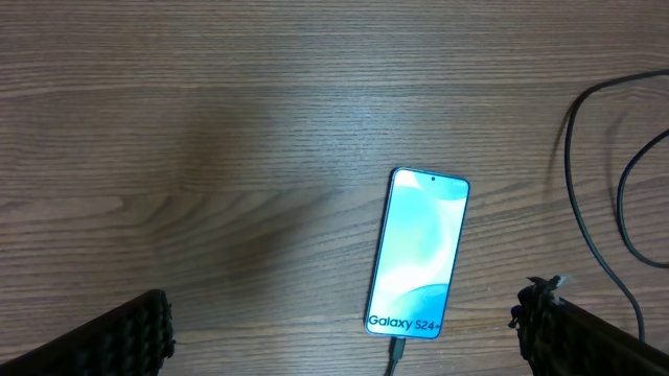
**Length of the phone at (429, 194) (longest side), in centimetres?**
Roughly 15.8 cm.

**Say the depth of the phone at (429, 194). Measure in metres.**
Roughly 0.310 m.

